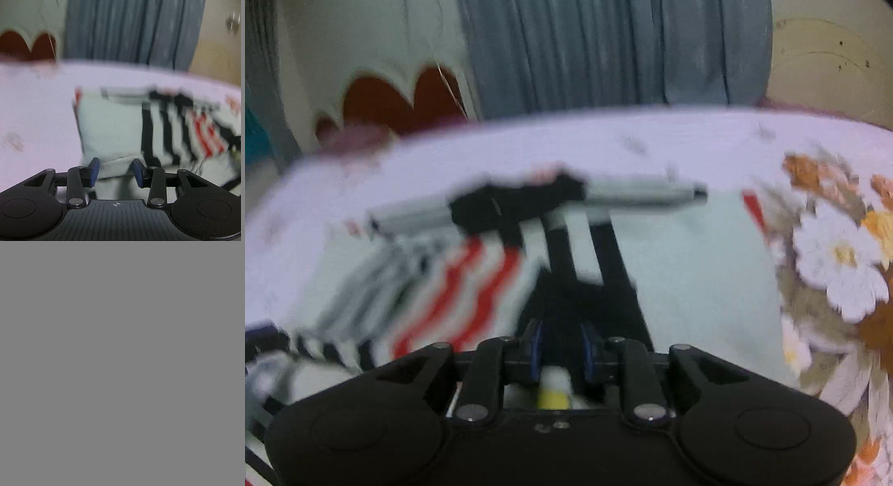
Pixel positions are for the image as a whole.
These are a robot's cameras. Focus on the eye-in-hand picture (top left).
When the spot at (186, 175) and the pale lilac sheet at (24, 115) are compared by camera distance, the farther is the pale lilac sheet at (24, 115).
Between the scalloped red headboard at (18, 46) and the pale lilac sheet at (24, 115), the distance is 1649mm.
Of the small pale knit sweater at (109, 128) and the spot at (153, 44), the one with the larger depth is the spot at (153, 44).
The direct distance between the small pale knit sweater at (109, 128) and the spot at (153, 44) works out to 1509mm.
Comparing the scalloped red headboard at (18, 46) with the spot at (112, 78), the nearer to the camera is the spot at (112, 78).
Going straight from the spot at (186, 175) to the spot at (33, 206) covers 97mm.
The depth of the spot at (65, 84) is 342mm.
